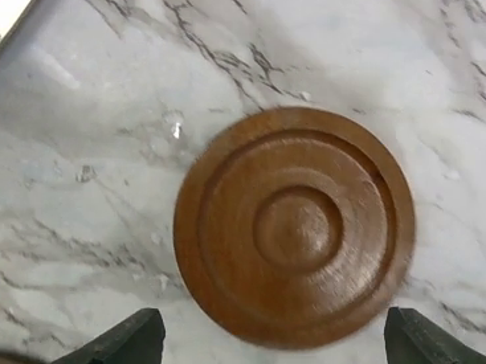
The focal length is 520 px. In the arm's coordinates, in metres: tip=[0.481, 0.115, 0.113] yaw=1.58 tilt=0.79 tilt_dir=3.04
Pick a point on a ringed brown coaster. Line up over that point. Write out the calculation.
Ringed brown coaster: pixel (297, 224)
Where the gripper would land: (258, 274)
Gap right in the picture ≈ 0.018 m
Gap up in the picture ≈ 0.022 m
Picture right, in the arm's axes = (cos(yaw), sin(yaw)) = (cos(1.58), sin(1.58)) = (-0.009, 1.000)
Picture up, in the arm's axes = (-sin(yaw), cos(yaw)) = (-1.000, -0.009)
Move = gap right · picture right + gap up · picture up = 0.018 · (-0.009, 1.000) + 0.022 · (-1.000, -0.009) = (-0.022, 0.018) m
New position = tip + move = (0.481, 0.115) + (-0.022, 0.018) = (0.459, 0.133) m
Length of the move = √((-0.022)² + 0.018²) = 0.028 m
Lined up already (within 0.02 m)? 0.028 ≥ 0.02, so no
